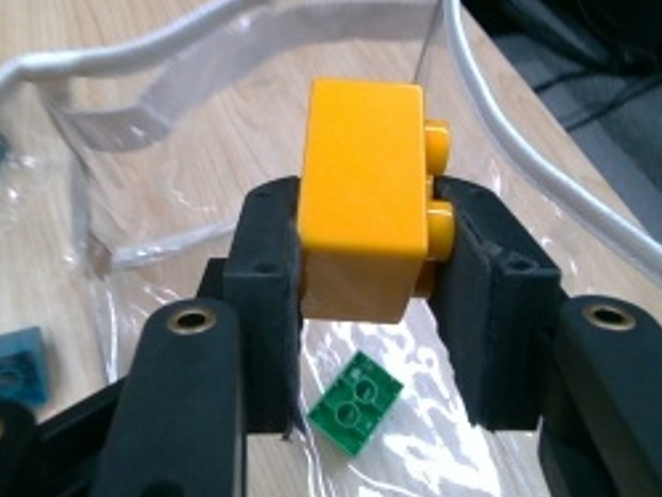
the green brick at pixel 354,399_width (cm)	2.9
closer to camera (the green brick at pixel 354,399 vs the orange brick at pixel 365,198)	orange brick
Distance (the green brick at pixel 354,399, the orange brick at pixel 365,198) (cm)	23.5
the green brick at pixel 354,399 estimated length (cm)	4.3
